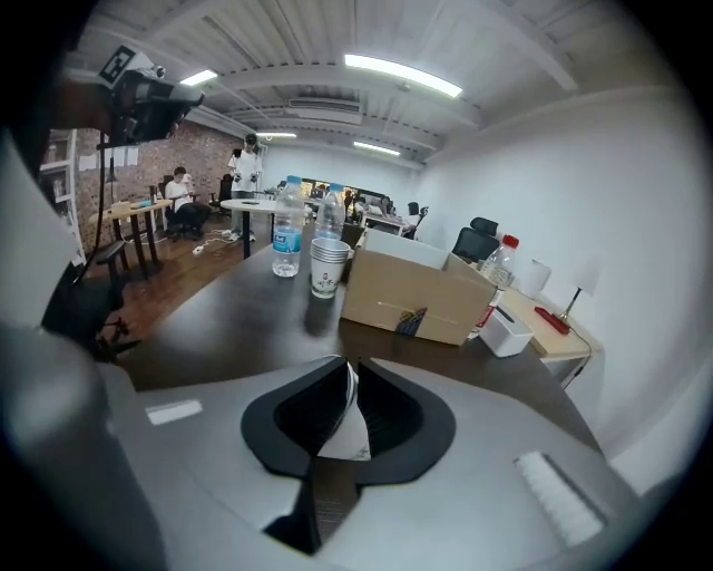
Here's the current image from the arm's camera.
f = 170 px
Could you work out the distance between the point at (350, 144) and the paper cup seen at (351, 436)?
Answer: 5.19 m.
Could you work out the distance between the point at (457, 293) and the point at (403, 160)?
Answer: 5.02 m.
Could you work out the distance between the point at (208, 225) and the point at (462, 280)?
Answer: 4.20 m.
Could you work out the distance between the point at (316, 345) and the point at (387, 134)?
Answer: 4.44 m.
How far away does the paper cup seen at (351, 436) sit from the point where this was shot?
Answer: 0.13 m.
Depth reading at the point at (462, 280)?
Answer: 0.24 m.
Which has the larger depth value, the point at (457, 293) or the point at (403, 160)?
Answer: The point at (403, 160).
The point at (316, 345): less than 0.1 m from camera?
Answer: No.
